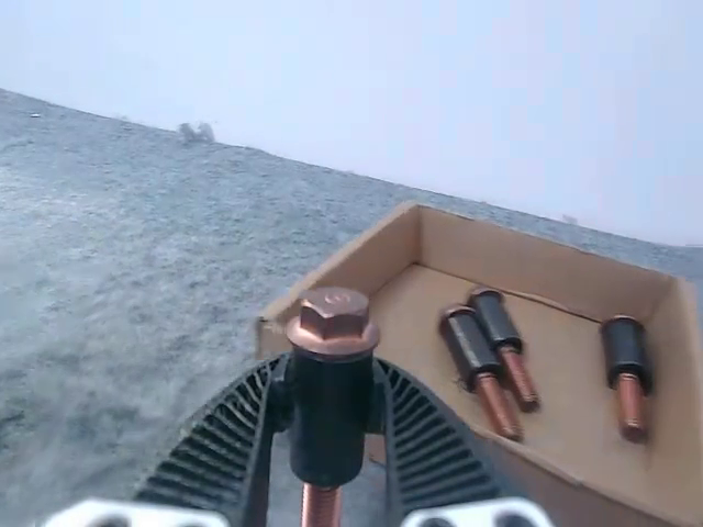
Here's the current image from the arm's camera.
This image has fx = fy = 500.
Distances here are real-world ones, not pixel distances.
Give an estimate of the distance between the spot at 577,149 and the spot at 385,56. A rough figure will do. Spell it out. One hundred seventy-five millimetres
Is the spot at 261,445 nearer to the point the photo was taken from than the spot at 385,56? Yes
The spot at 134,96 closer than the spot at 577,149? No
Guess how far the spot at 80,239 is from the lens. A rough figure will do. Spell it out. Three hundred fifty-seven millimetres
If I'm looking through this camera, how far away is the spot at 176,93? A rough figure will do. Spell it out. Five hundred twenty-five millimetres
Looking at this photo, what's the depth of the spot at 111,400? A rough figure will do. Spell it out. Two hundred thirty-five millimetres
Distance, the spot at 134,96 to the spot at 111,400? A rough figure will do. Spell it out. Four hundred sixteen millimetres
